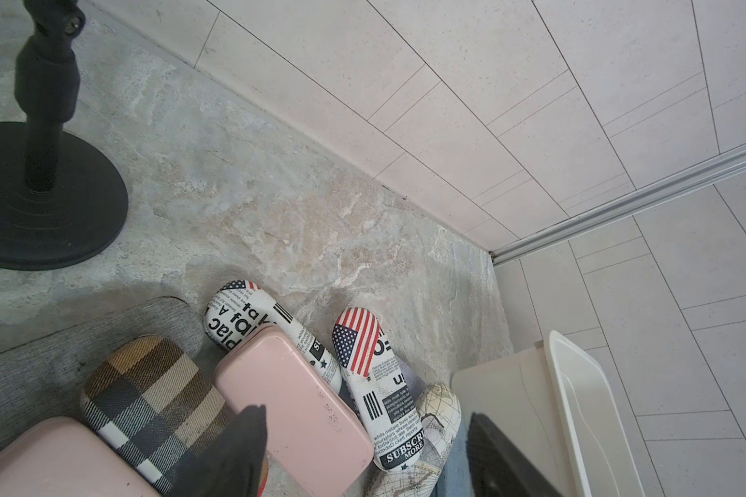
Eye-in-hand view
Input: Which side should I shove the black stand seen at [23, 196] from, right or left, so it slides out of the frame across the more distant side edge?
a. left b. right
Output: a.
Input: Which half of the picture would contain the plaid case seen at [152, 405], left or right, after a flip that keeps the top and bottom edges where they are?
a. right b. left
Output: a.
Input: Of the two sideways gaps around the plaid case seen at [152, 405], is the gap to the left border the smaller one?
a. no b. yes
Output: b.
